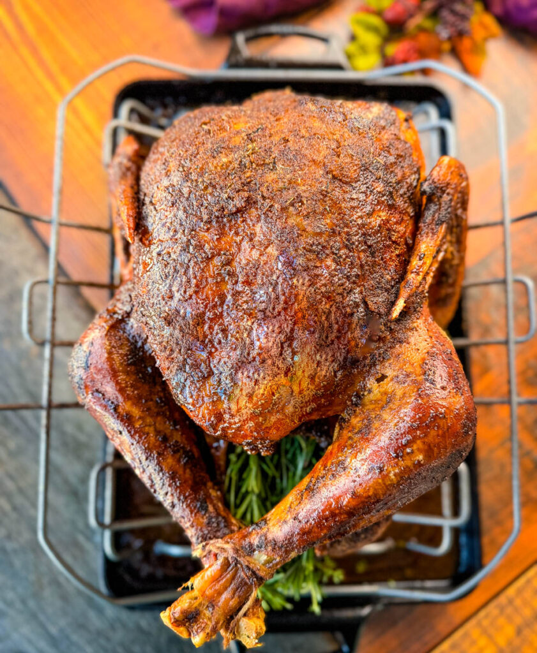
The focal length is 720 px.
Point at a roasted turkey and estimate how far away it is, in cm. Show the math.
Location: (282, 330)
Opposite edges: (242, 639), (310, 99)
Size in pixels = √((310 − 242)² + (639 − 99)²) = 544 px
Real size ≈ 36.6 cm
Depth = focal length × real size / size in pixels = 720 × 36.6 / 544 = 48.4 cm
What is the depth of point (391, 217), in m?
0.498
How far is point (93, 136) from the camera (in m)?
0.698
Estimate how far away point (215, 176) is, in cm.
48.8
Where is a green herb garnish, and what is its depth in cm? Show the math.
Location: (261, 498)
Opposite edges: (264, 456), (316, 613)
Size in pixels = √((316 − 264)² + (613 − 456)²) = 165 px
Real size ≈ 13.7 cm
Depth = focal length × real size / size in pixels = 720 × 13.7 / 165 = 59.8 cm
